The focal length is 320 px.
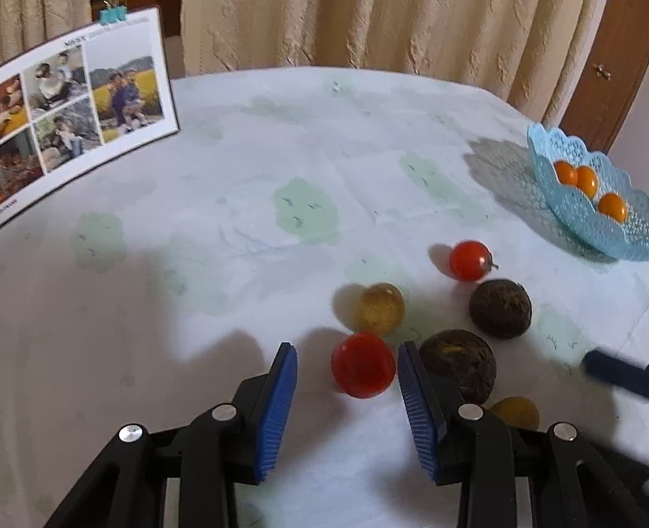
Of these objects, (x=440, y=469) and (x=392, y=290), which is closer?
(x=440, y=469)

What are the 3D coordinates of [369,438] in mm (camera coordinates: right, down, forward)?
(19, 77, 127)

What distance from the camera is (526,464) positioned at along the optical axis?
0.06 metres

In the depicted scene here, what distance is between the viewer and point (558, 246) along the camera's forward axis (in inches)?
9.12

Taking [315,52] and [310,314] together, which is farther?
[315,52]

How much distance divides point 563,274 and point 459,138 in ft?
0.69

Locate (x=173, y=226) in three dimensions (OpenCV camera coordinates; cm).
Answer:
(-10.3, -2.5, 20.2)

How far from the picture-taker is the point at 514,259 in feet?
0.70

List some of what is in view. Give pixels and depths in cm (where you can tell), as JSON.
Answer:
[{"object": "red tomato", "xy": [362, 364], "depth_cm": 12.8}, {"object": "round table", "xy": [246, 174], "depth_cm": 24.6}, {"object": "light blue lace basket", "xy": [608, 232]}, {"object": "yellow-brown fruit", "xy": [380, 308], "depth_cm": 15.2}, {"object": "photo calendar card", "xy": [51, 127]}]

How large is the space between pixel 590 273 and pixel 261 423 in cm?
28.9

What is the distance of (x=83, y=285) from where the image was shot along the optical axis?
162mm

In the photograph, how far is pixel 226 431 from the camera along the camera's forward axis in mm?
70

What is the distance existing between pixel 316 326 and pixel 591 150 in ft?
7.57

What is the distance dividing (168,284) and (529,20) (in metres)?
1.02

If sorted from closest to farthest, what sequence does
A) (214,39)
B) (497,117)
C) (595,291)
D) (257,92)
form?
(595,291) < (257,92) < (497,117) < (214,39)

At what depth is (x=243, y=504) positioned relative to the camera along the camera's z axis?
0.10 meters

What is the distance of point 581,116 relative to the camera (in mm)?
1184

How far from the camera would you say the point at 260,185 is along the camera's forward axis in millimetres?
237
